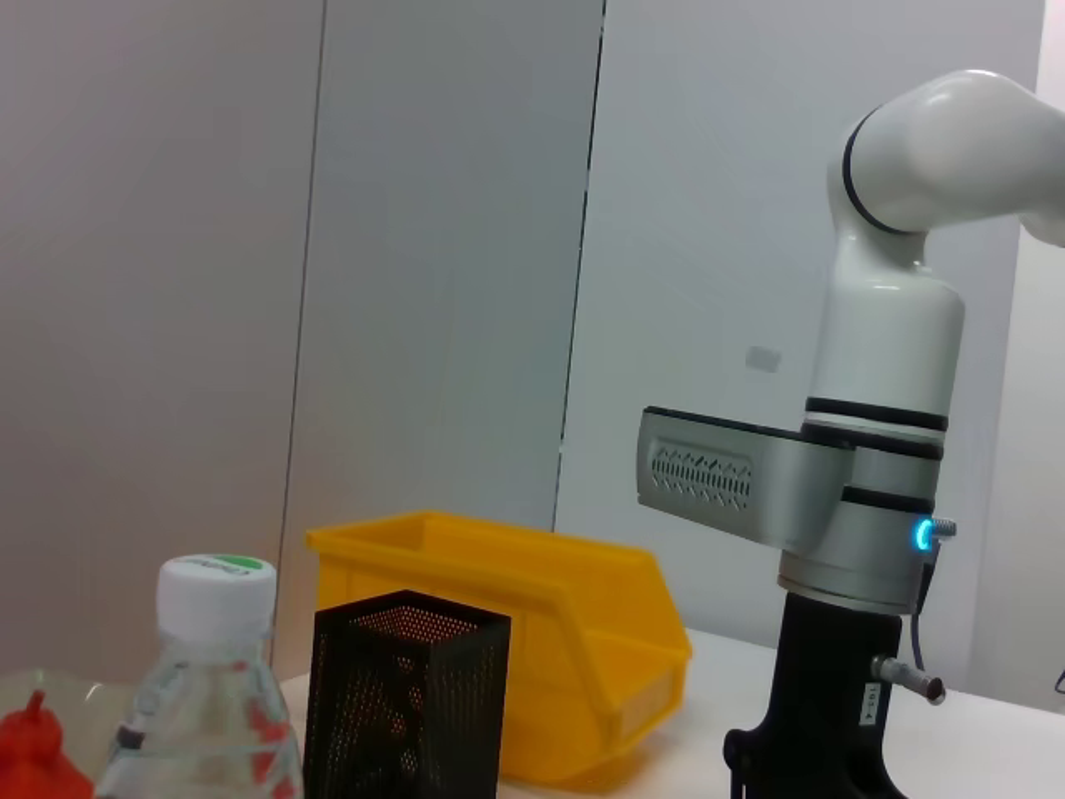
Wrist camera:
Q1. the bottle cap located at (x=217, y=598) broader than 57 millimetres
1: Yes 2: No
A1. 2

Q2. How far from the camera would you say the bottle cap located at (x=217, y=598) is?
1: 279 millimetres 2: 136 millimetres 3: 573 millimetres
A2. 1

